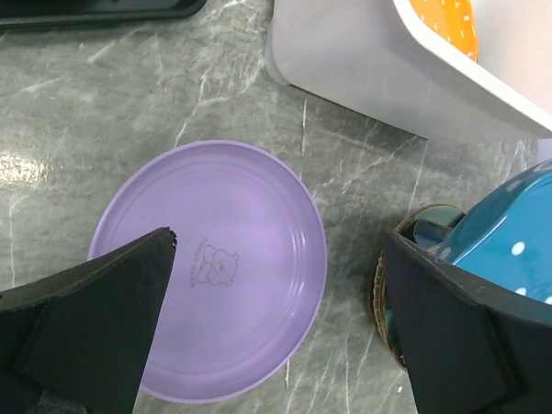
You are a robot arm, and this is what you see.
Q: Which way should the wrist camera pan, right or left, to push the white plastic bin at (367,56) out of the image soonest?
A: left
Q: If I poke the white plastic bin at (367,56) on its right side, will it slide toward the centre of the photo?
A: yes
